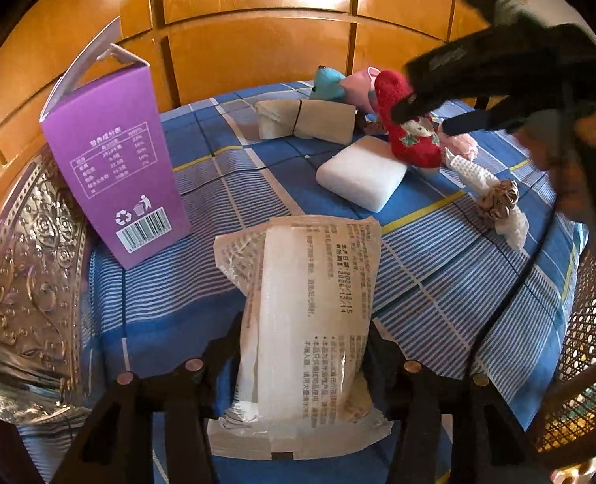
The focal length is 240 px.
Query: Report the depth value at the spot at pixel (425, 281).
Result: 5.5 in
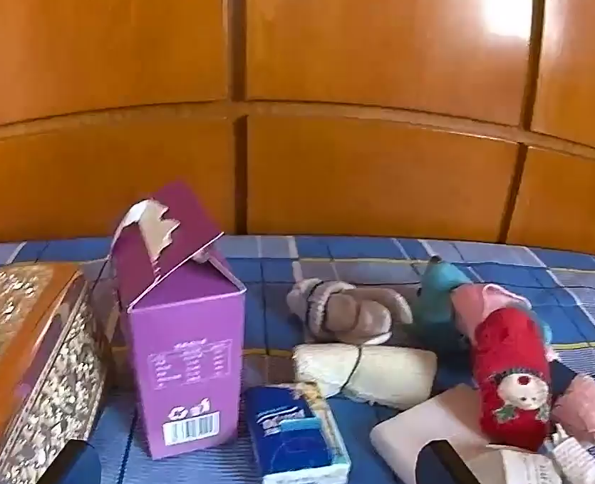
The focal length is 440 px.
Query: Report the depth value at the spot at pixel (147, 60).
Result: 18.0 in
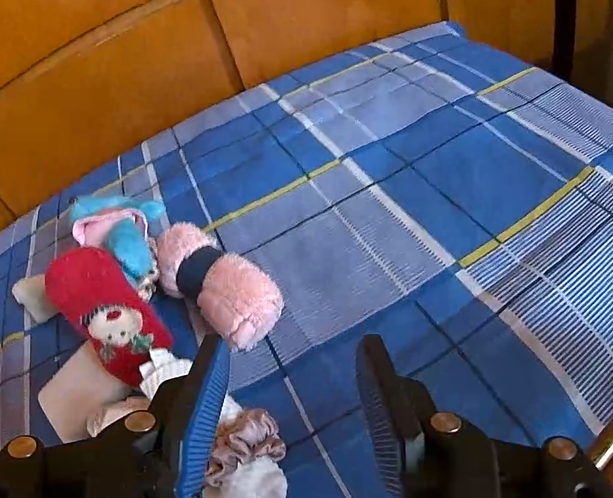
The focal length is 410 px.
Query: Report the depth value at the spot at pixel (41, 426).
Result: 9.6 in
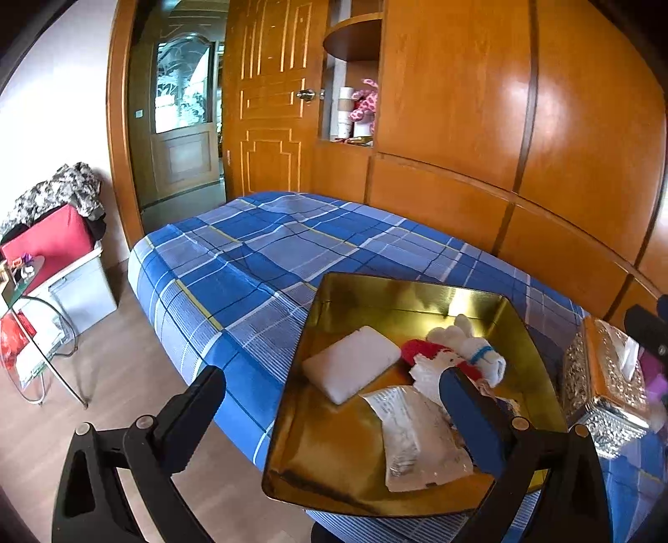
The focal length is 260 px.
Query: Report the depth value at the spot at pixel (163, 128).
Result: 87.6 in
